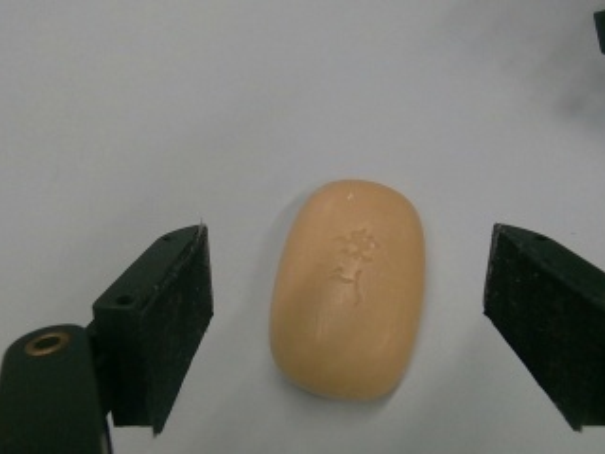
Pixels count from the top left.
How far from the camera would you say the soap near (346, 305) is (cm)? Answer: Close to 14.9 cm.
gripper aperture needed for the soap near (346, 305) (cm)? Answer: 5.7 cm
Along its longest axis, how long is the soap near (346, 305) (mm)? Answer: About 87 mm.
